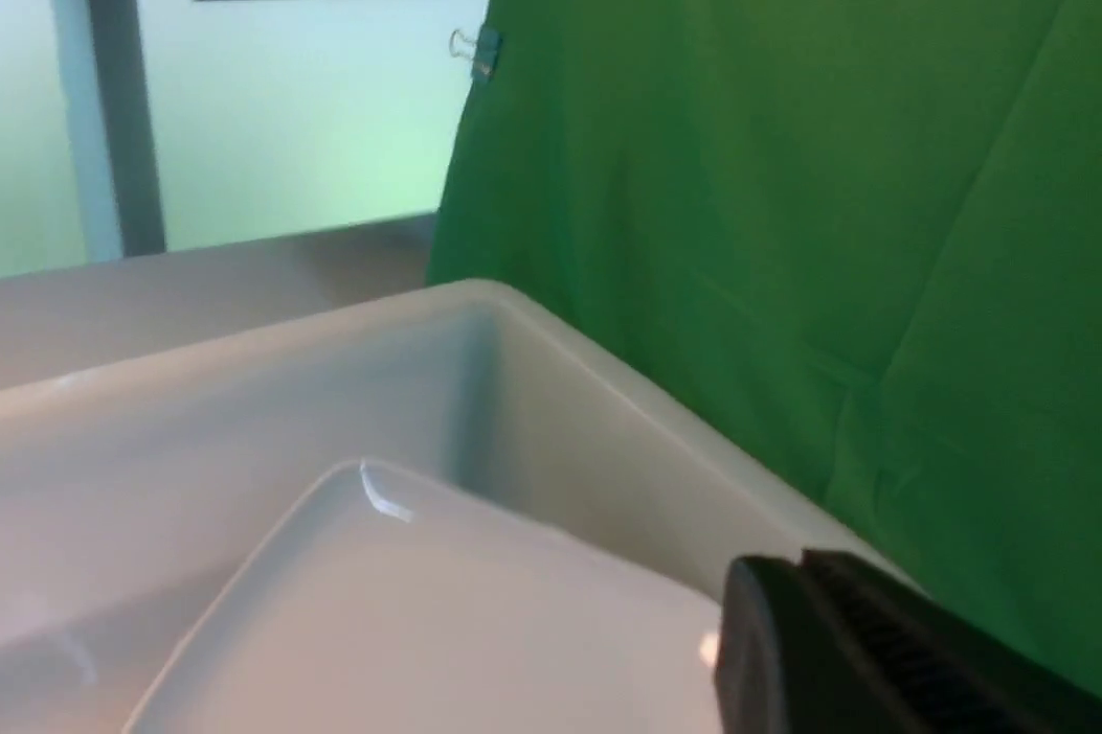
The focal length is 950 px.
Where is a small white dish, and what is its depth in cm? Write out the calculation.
Pixel: (415, 615)
Endpoints: (219, 597), (704, 597)
Apparent size = 704 - 219 = 485 px
True size: about 23.7 cm
Distance = focal length * true size / apparent size = 950 * 23.7 / 485 = 46.4 cm
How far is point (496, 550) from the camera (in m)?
0.49
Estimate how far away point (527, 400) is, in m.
0.55
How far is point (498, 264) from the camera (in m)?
0.59
